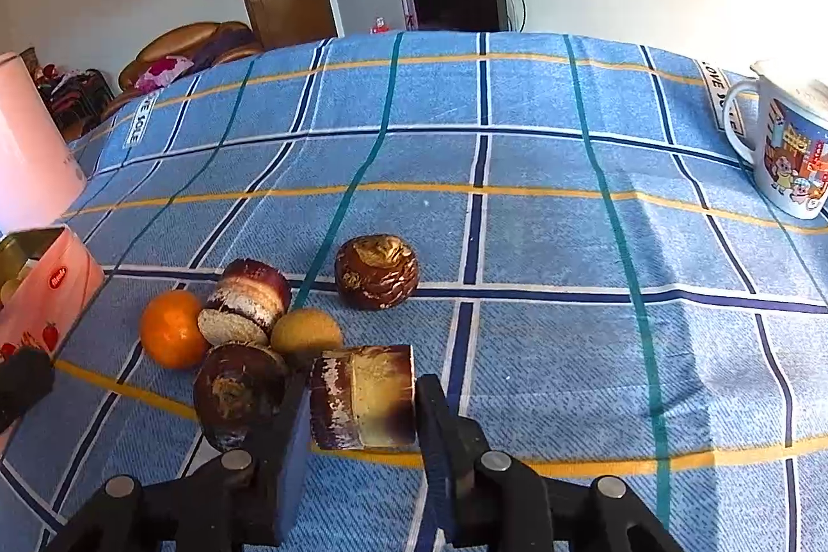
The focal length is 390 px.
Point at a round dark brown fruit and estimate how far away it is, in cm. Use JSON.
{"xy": [377, 270], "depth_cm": 16.4}
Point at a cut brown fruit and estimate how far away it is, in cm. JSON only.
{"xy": [246, 301], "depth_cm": 15.1}
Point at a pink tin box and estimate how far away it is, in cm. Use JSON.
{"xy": [38, 304], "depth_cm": 18.3}
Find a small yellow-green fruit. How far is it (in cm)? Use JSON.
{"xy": [306, 333], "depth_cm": 14.3}
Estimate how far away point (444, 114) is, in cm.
28.1
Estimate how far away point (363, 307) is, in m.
0.17
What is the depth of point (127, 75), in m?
2.90
